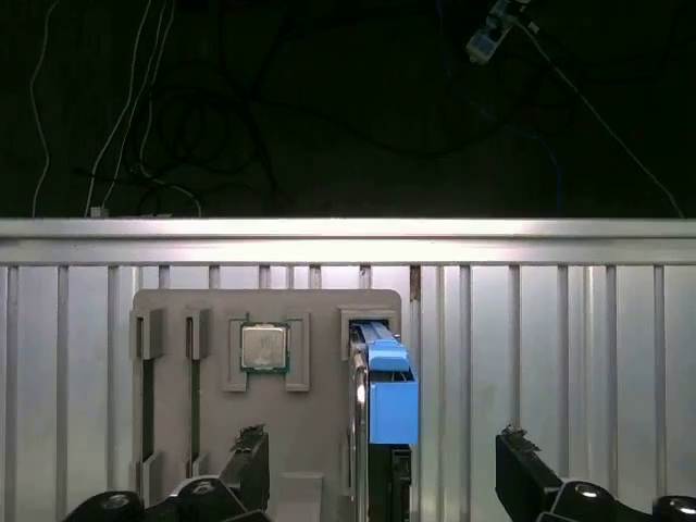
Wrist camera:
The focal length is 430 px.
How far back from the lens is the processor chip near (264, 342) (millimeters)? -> Relative to the camera, the processor chip near (264, 342) sits at a depth of 320 millimeters.
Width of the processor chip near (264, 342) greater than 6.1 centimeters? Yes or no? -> no
